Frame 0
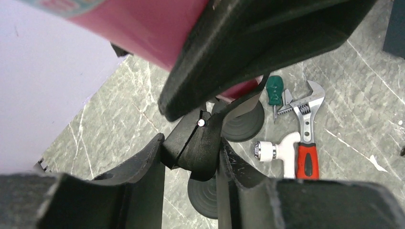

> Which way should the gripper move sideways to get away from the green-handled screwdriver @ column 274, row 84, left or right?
left
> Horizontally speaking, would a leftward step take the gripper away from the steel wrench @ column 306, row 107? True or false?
True.
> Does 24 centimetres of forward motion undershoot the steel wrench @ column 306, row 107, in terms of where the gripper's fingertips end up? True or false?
False.
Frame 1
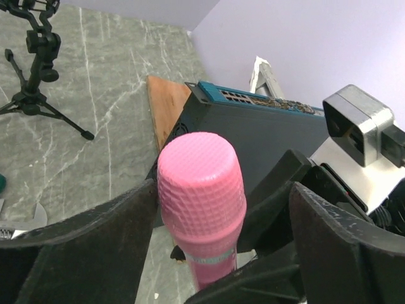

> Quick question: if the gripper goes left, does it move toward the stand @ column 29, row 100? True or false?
True.
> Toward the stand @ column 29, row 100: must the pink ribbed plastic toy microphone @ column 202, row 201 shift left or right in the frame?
left
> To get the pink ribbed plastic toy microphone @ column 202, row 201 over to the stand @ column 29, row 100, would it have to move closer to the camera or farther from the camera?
farther
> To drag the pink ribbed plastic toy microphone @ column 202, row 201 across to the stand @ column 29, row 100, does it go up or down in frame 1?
up
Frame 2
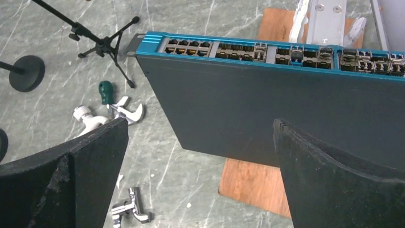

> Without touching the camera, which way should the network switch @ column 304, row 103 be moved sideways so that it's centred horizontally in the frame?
left
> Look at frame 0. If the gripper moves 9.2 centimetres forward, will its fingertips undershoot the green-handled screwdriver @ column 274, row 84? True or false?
True.
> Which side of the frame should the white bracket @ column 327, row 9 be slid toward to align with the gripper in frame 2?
left
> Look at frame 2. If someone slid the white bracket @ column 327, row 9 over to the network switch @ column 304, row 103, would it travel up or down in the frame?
down
